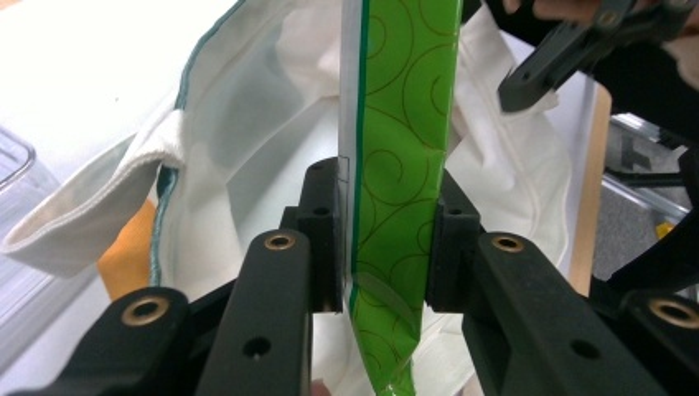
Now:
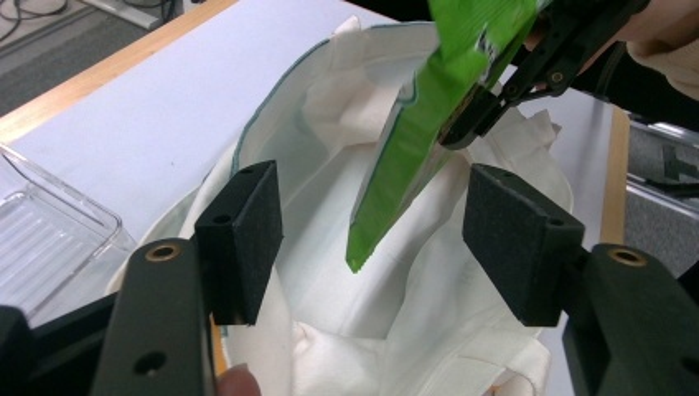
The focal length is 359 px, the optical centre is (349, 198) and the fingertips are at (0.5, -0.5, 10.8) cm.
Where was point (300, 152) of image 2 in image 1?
[272, 96]
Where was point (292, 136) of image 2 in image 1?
[263, 76]
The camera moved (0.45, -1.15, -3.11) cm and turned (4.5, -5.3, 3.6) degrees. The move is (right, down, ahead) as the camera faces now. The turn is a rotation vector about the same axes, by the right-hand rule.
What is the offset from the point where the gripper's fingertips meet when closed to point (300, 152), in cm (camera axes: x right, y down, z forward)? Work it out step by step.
Match in image 1: (272, 96)
Lens distortion: small
Corrected for the turn = (272, 96) rotated by (-4.5, 5.3, -3.6) degrees = (302, 131)
Shift in y = 131 - 152 = -21 px
Pixels from centre = 131 - 198 = -67 px
Depth = (focal length · move down - pixels from centre · move ahead) / shift = (359 · (-1.15) - (-67) · (-3.11)) / (-21) = (-412.85 - 208.37) / (-21) = -621.22 / (-21) = 29.6 cm
Right of the camera = (x - centre x) · depth / focal length = (300 - 349) · 29.6 / 359 = -4.0 cm
Down from the camera = (y - centre y) · depth / focal length = (152 - 198) · 29.6 / 359 = -3.8 cm
From the fingertips = (right, down, depth) - fingertips = (-4.0, -3.8, 29.6) - (0.5, -0.5, 10.8) = (-4.5, -3.3, 18.8) cm
Is that point where the fingertips would close? no
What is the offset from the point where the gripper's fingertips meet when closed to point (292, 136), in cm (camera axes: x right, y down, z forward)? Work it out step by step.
Match in image 1: (263, 76)
Lens distortion: small
Corrected for the turn = (263, 76) rotated by (-4.5, 5.3, -3.6) degrees = (293, 113)
Shift in y = 113 - 136 = -23 px
Pixels from centre = 113 - 198 = -85 px
Depth = (focal length · move down - pixels from centre · move ahead) / shift = (359 · (-1.15) - (-85) · (-3.11)) / (-23) = (-412.85 - 264.35) / (-23) = -677.2 / (-23) = 29.4 cm
Right of the camera = (x - centre x) · depth / focal length = (292 - 349) · 29.4 / 359 = -4.7 cm
Down from the camera = (y - centre y) · depth / focal length = (136 - 198) · 29.4 / 359 = -5.1 cm
From the fingertips = (right, down, depth) - fingertips = (-4.7, -5.1, 29.4) - (0.5, -0.5, 10.8) = (-5.2, -4.6, 18.6) cm
Is that point where the fingertips would close? no
